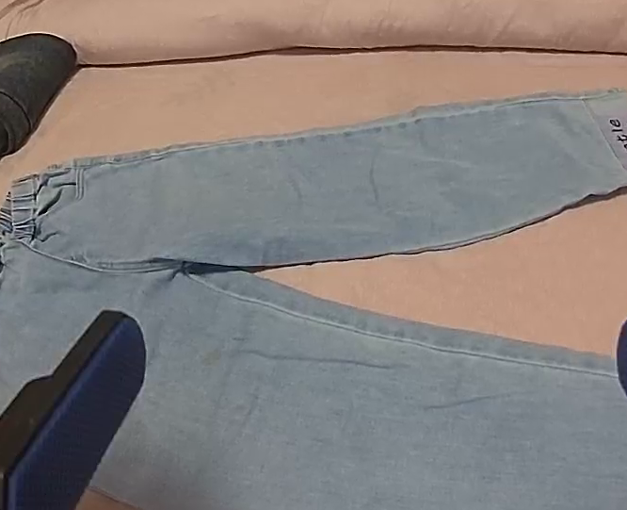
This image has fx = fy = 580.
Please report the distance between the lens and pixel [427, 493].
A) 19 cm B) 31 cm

B

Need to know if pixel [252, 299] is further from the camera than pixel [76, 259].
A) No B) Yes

A

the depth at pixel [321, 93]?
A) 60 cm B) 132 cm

A

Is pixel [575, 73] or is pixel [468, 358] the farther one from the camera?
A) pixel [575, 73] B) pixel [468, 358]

A

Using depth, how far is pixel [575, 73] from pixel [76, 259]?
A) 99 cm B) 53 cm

B

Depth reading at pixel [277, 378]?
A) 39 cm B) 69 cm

A

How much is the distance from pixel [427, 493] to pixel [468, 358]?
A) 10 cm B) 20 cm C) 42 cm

A

